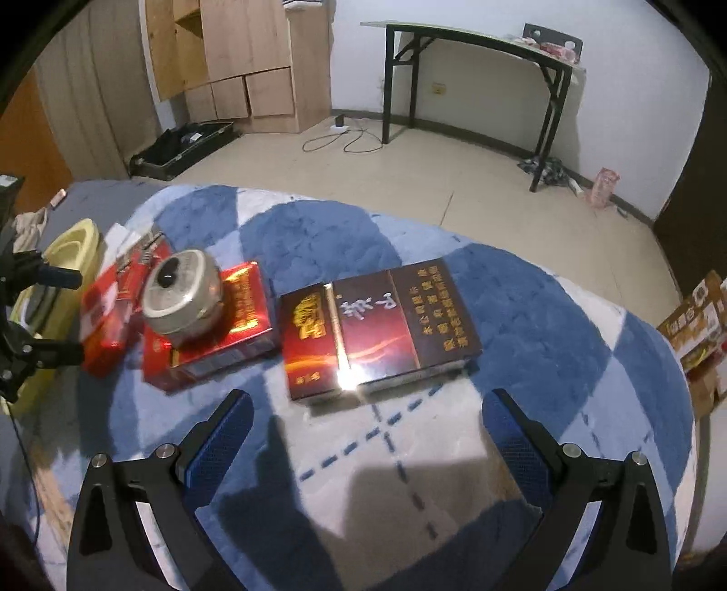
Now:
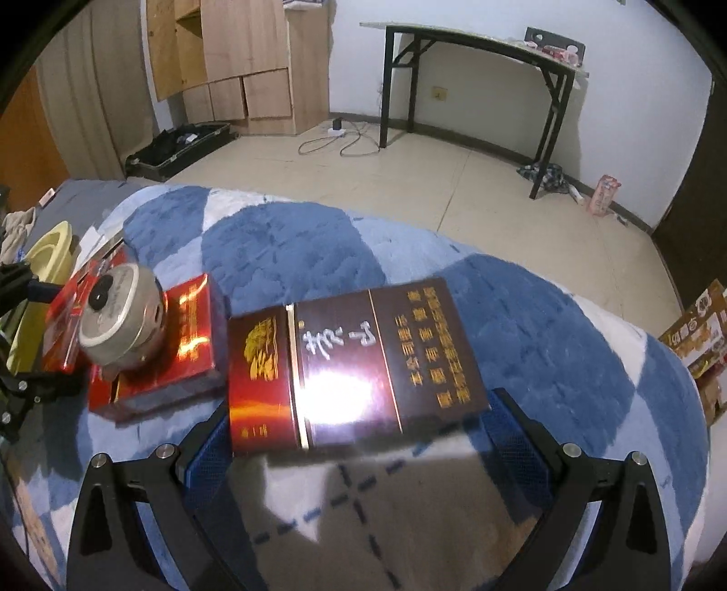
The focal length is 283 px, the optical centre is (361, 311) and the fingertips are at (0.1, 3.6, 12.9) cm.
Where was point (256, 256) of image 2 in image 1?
[294, 246]
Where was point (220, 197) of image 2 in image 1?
[249, 196]
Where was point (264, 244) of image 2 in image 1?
[299, 236]
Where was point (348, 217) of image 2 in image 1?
[368, 213]
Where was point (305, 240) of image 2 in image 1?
[334, 233]
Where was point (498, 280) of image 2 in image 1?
[491, 262]
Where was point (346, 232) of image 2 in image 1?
[367, 227]
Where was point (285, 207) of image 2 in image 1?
[311, 204]
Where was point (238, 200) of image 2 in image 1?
[268, 198]
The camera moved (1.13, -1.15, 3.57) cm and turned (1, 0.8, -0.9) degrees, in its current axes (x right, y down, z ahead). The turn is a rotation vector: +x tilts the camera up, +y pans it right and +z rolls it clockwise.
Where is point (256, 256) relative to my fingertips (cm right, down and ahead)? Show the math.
Same point in image 1: (294, 246)
Lens distortion: too large to triangulate
Depth by eye ≈ 16.1 cm
Right of the camera ≈ -6.4 cm
Down from the camera ≈ -3.4 cm
Offset = (right, down, depth) - fingertips = (-6.4, -3.4, 16.1) - (0.1, 3.6, 12.9) = (-6.5, -7.0, 3.2) cm
Between the fingers? no
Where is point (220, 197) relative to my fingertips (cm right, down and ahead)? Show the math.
Same point in image 1: (249, 196)
Lens distortion: too large to triangulate
Depth by eye ≈ 20.3 cm
Right of the camera ≈ -11.9 cm
Down from the camera ≈ -9.6 cm
Offset = (right, down, depth) - fingertips = (-11.9, -9.6, 20.3) - (0.1, 3.6, 12.9) = (-12.0, -13.2, 7.4) cm
Between the fingers? no
